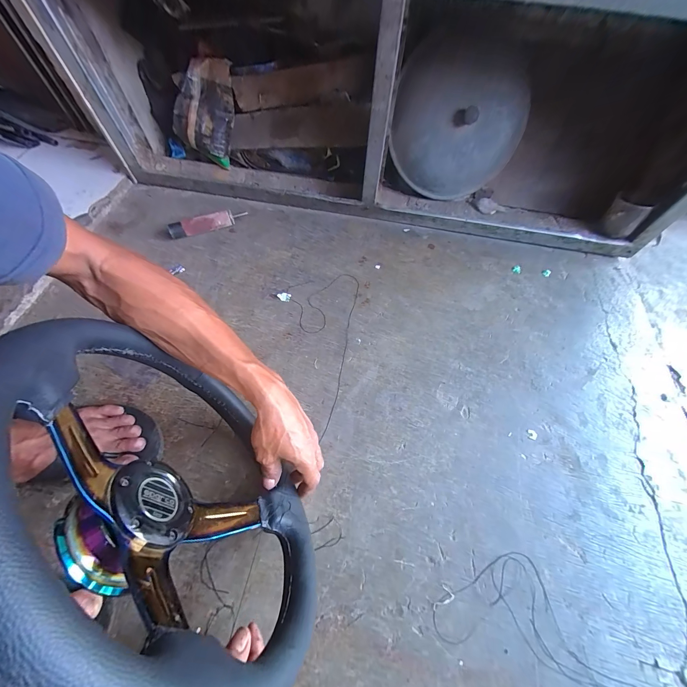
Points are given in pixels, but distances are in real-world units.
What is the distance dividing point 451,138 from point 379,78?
20.1 centimetres

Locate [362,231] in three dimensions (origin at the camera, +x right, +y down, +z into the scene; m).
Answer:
(0.044, -0.260, 0.674)

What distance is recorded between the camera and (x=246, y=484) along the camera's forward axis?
42.1 centimetres

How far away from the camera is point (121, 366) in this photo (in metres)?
0.492

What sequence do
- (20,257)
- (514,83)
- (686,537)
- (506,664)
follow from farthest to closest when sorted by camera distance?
1. (514,83)
2. (686,537)
3. (506,664)
4. (20,257)

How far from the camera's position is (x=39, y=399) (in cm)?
19.1

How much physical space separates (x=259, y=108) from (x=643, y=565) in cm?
103.5

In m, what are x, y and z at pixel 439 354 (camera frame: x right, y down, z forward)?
(0.179, 0.021, 0.536)

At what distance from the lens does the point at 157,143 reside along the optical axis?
2.324 feet

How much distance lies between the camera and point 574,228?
25.69 inches

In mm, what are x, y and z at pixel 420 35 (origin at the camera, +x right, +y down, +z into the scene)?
(142, -570, 535)

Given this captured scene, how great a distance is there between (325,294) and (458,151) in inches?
16.21

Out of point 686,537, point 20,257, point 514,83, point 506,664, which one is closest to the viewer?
point 20,257

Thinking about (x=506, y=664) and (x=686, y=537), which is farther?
(x=686, y=537)

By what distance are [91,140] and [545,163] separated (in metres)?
1.103

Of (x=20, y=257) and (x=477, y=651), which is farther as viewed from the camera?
(x=477, y=651)

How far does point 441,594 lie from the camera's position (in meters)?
0.372

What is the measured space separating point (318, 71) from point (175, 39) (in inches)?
11.61

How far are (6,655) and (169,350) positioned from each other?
0.259 meters

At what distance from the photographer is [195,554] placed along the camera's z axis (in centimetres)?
37.4

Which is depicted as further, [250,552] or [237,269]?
[237,269]

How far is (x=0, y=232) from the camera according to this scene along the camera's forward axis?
0.205 metres

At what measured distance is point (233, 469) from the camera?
0.430m
